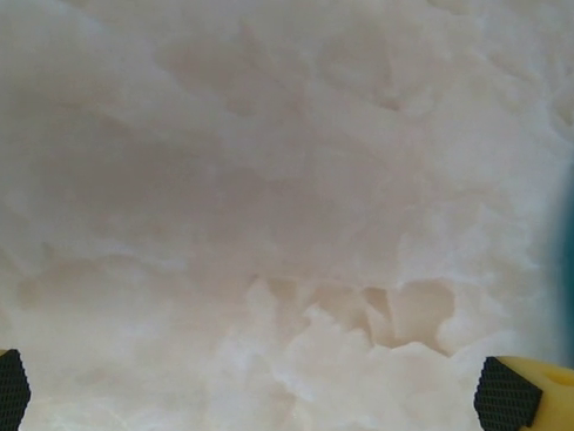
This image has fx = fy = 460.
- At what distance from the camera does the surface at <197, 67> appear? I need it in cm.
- It's 14.2 centimetres away.
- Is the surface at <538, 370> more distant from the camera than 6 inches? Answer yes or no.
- no
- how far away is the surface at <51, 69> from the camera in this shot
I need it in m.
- Roughly 0.125 metres from the viewpoint.
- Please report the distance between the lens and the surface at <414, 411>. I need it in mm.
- 176 millimetres.
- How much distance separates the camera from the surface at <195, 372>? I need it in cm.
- Estimated at 14.4 centimetres.
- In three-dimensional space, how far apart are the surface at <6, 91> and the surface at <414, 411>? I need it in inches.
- It's about 6.8 inches.
